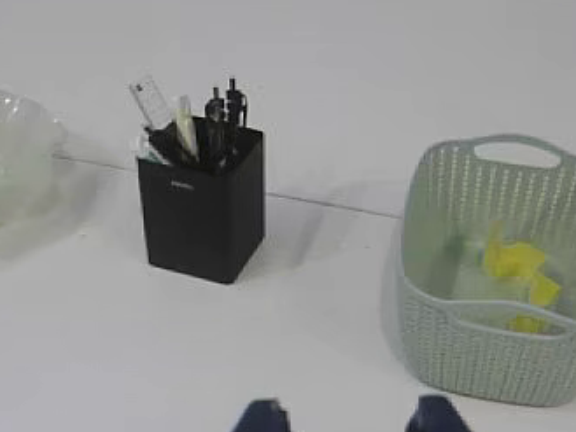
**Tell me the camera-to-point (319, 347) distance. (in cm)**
61.9 centimetres

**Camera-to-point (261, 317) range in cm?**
64.5 centimetres

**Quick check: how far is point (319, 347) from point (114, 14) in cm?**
63.1 centimetres

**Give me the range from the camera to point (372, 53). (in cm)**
101.6 centimetres

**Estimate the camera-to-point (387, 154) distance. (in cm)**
83.6 centimetres

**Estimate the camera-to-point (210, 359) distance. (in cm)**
60.9 centimetres

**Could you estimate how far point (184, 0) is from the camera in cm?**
113.2 centimetres

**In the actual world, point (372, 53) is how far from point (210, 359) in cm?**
52.4 centimetres

